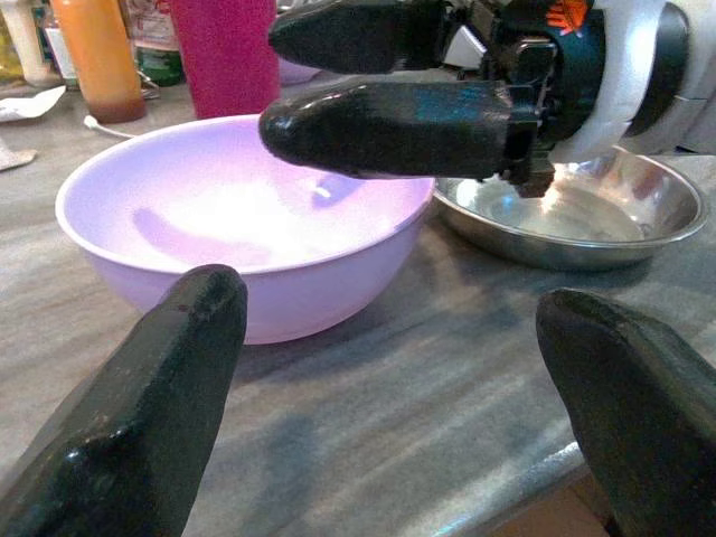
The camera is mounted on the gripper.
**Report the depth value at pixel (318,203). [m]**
0.238 m

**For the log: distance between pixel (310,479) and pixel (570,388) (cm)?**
8.8 cm

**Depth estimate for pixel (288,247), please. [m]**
0.234 m

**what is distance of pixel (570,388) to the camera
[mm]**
89 mm

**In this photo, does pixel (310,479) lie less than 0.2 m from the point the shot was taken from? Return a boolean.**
true

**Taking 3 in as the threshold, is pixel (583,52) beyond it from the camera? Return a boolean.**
true

